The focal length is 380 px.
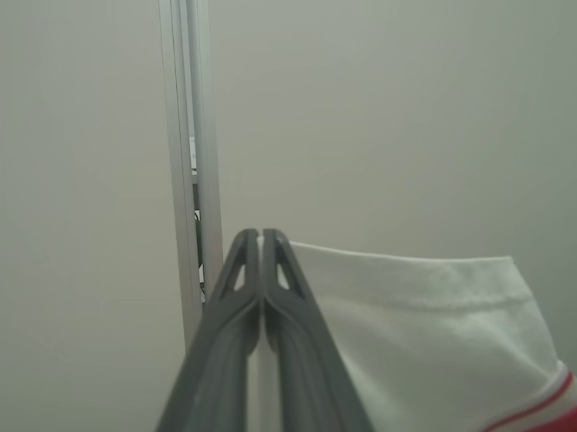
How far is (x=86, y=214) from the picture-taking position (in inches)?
21.20

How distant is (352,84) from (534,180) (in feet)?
1.47

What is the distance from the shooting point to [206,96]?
1.919ft

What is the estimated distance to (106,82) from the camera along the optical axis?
0.53 m

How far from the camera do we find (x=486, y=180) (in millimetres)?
764

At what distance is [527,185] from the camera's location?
0.80m

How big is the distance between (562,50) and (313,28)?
54.0 cm

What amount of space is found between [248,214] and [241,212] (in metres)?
0.01

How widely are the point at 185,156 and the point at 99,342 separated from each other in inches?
12.32

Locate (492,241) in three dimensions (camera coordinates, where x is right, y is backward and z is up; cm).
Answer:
(40.8, -77.8, -5.0)

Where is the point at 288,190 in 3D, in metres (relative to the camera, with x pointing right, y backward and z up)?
(0.000, -0.647, 0.045)

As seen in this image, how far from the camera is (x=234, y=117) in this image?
606 millimetres

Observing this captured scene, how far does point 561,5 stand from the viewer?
2.506 ft

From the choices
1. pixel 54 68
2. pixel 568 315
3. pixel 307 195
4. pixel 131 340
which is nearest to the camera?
pixel 54 68

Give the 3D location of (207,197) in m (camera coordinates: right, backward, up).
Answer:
(-0.131, -0.605, 0.030)

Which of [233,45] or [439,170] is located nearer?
[233,45]

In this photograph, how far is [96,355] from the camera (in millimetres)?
555

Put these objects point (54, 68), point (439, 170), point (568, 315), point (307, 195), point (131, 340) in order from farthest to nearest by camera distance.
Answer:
point (568, 315), point (439, 170), point (307, 195), point (131, 340), point (54, 68)

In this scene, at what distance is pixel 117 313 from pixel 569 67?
98.1 centimetres

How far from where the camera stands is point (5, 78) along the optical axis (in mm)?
489

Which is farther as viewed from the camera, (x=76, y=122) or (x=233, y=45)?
(x=233, y=45)

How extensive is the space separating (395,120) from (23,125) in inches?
23.50
